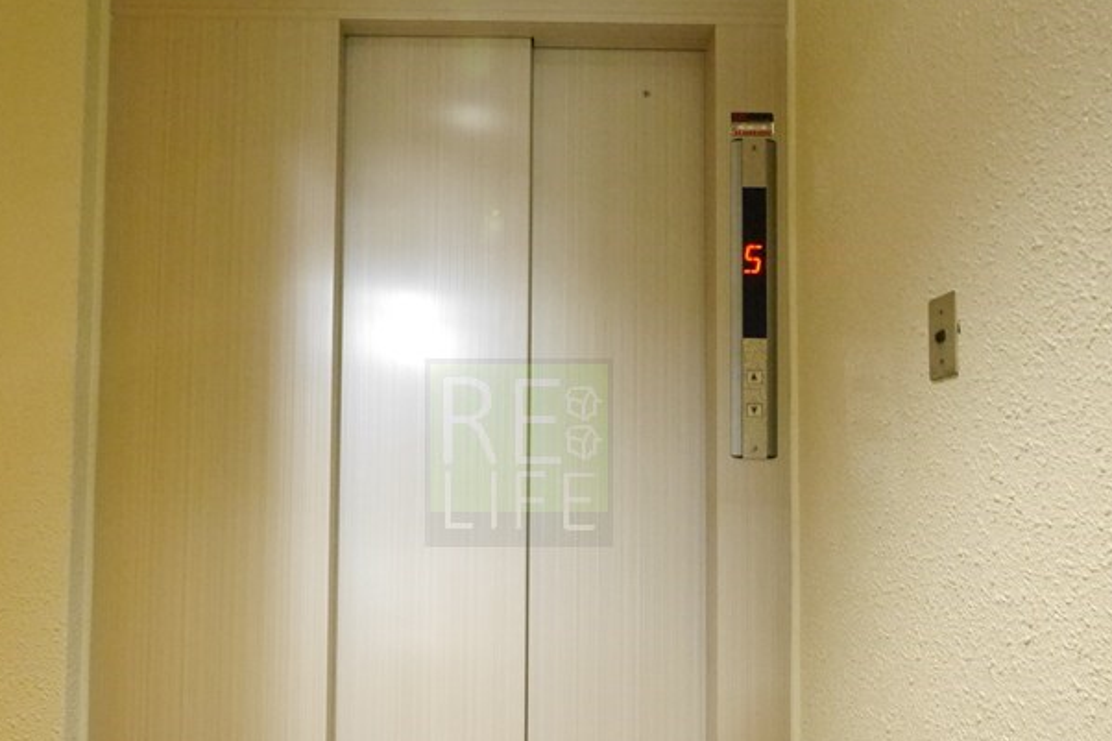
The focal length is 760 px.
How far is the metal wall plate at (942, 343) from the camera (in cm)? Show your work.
Opposite edges: (942, 293), (942, 383)
Real span ≈ 12.8 cm
Apparent span = 383 - 293 = 90 px
Distance from the camera = focal length * real span / apparent span = 760 * 12.8 / 90 = 108.1 cm
